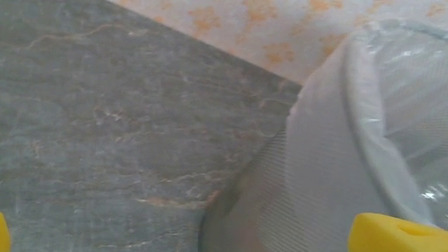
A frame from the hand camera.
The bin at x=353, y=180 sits 0.126m from the gripper's fingertips.
